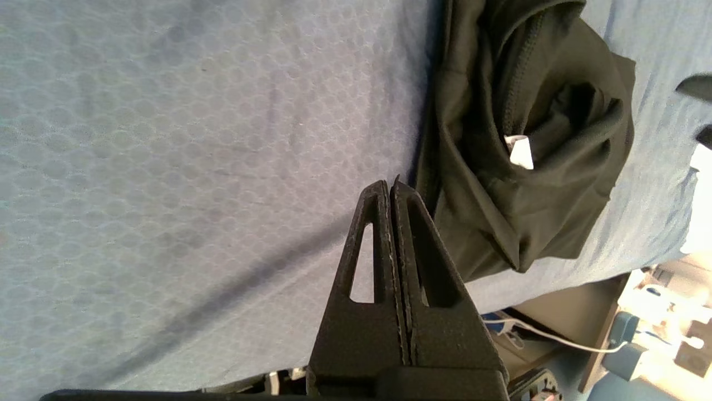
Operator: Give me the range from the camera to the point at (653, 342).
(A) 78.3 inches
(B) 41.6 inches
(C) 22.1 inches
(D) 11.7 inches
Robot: B
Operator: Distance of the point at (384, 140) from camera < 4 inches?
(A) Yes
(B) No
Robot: B
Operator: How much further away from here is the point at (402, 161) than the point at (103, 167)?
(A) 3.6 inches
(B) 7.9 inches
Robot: A
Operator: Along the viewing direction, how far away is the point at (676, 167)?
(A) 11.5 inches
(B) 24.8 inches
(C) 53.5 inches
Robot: B
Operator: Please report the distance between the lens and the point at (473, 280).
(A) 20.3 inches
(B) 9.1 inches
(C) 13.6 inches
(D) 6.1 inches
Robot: C
